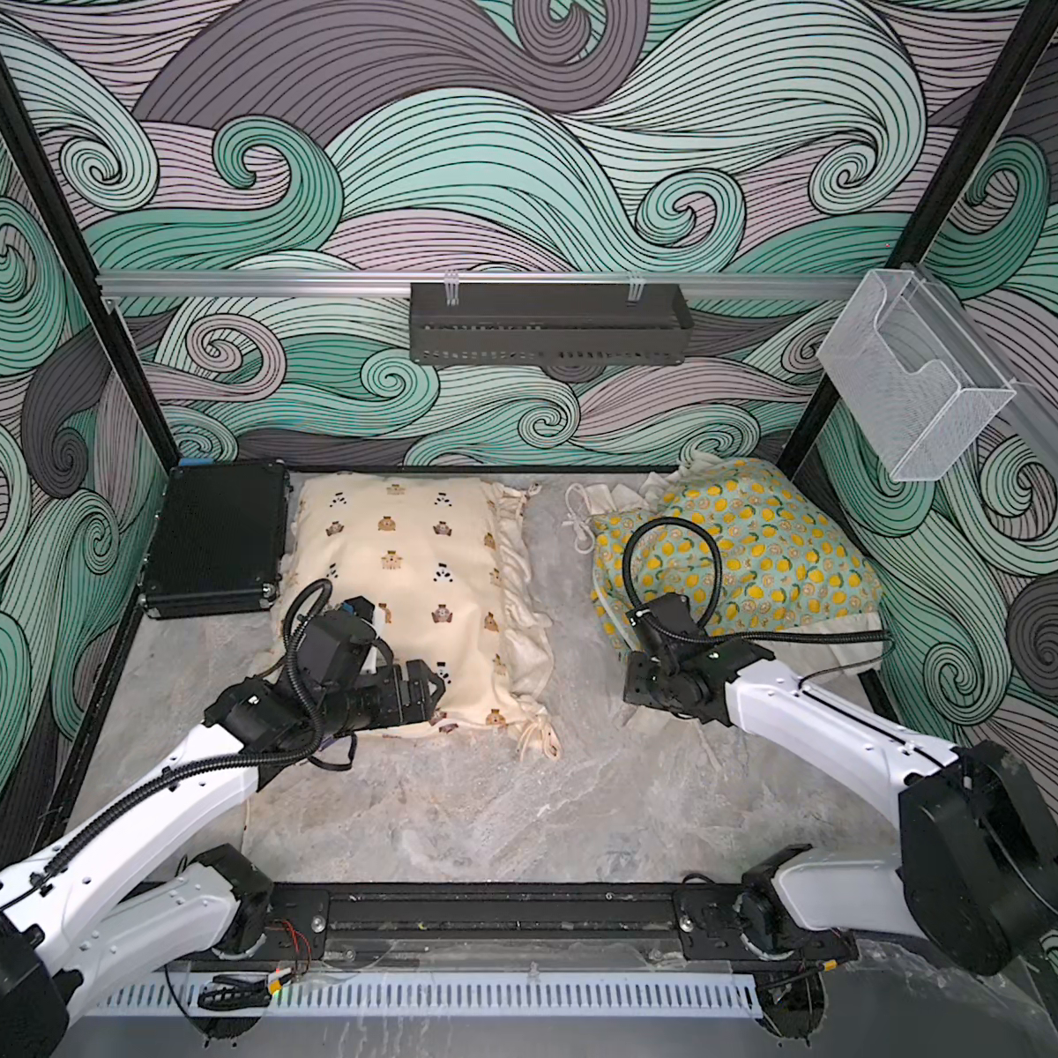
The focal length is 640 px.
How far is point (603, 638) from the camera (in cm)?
99.9
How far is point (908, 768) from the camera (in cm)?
45.8
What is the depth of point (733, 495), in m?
1.060
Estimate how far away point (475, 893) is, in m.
0.780
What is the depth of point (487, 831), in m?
0.821
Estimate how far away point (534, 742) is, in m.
0.885
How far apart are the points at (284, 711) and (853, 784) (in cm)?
47.0
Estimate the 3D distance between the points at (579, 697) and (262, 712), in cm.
52.9
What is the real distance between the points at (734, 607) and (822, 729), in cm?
45.4
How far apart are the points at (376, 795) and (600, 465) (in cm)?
75.1
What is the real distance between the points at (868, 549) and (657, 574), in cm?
34.6
